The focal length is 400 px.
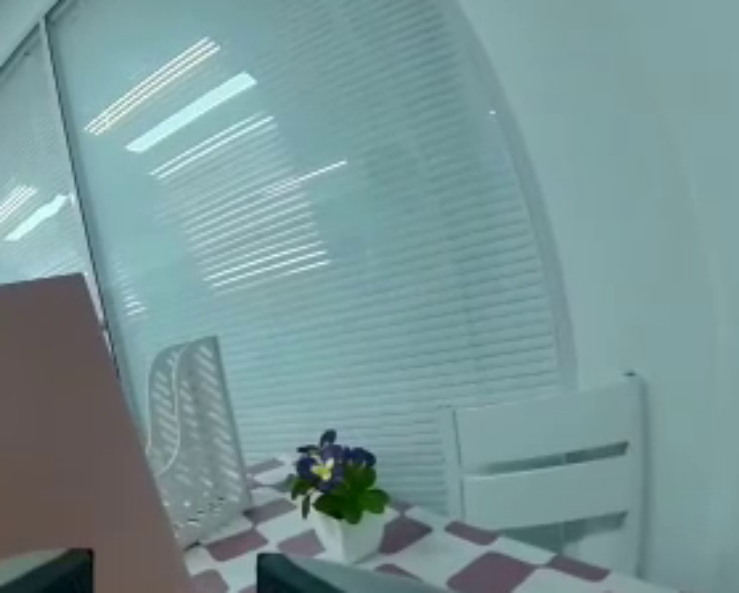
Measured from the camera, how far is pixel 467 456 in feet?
2.391

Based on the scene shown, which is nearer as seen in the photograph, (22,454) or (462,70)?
(22,454)

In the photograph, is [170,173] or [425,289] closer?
[425,289]

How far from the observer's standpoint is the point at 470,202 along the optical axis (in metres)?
0.801

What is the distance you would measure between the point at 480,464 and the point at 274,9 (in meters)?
1.037

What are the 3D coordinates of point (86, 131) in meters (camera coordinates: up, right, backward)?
(0.554, -0.800, -0.994)

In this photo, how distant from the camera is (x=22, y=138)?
1060mm

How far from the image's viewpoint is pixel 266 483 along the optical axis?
0.708 metres

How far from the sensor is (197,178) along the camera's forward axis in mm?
920

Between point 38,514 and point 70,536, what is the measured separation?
0.086 feet

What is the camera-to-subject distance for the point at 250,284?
898mm

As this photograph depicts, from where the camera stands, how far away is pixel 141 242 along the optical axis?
96.0 cm

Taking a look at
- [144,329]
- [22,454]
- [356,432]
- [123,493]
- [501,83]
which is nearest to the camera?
[22,454]

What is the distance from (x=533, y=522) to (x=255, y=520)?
1.661ft

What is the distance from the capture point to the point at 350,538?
426 mm

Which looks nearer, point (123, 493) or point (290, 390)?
point (123, 493)

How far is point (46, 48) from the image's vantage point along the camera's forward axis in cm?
99.3

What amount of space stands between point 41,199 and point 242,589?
52.87 inches

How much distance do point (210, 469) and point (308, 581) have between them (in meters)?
0.567

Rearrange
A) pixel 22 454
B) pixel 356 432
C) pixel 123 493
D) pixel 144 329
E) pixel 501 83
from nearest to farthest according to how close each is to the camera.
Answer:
pixel 22 454 → pixel 123 493 → pixel 501 83 → pixel 356 432 → pixel 144 329

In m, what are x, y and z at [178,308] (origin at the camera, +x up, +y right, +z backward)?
(-0.021, -0.471, -0.943)

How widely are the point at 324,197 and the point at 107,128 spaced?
2.323 ft

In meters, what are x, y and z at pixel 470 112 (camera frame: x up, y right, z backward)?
(0.338, 0.203, -0.794)
